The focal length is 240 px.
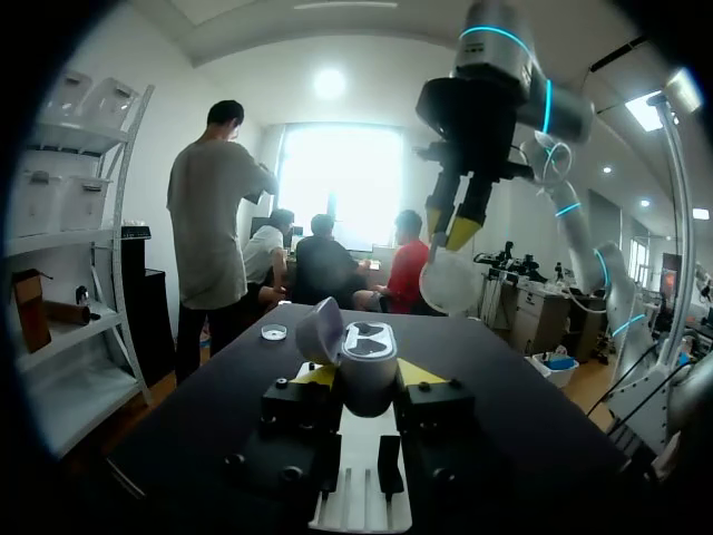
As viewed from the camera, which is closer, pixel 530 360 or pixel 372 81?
pixel 530 360

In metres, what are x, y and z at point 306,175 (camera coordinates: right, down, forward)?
(-0.803, -1.296, 2.865)

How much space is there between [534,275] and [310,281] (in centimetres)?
198.9

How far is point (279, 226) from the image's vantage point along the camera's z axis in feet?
6.114

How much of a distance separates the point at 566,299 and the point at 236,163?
7.503ft

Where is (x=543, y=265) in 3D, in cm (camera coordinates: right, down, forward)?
(213.4, -8.6, 226.5)

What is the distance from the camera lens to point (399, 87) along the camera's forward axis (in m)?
1.865

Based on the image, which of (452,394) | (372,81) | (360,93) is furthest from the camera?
(360,93)

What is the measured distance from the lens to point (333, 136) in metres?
2.777

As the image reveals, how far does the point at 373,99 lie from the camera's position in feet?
7.030

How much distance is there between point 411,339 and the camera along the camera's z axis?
22.13 inches

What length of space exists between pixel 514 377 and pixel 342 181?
114.85 inches

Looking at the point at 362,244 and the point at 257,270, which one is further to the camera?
the point at 362,244

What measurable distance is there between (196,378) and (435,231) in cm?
41.6

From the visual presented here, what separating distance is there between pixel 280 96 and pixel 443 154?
2875mm

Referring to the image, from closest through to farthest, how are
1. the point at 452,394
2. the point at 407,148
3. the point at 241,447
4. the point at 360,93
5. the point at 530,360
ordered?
1. the point at 452,394
2. the point at 241,447
3. the point at 530,360
4. the point at 360,93
5. the point at 407,148

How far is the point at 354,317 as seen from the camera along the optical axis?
710mm

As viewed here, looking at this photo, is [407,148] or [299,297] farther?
[407,148]

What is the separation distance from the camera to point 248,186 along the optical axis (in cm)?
88.6

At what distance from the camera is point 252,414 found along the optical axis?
245 mm

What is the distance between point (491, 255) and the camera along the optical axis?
7.252 feet

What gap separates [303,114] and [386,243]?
6.793 ft

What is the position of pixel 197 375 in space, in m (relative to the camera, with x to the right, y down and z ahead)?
(-0.287, 0.173, 0.292)
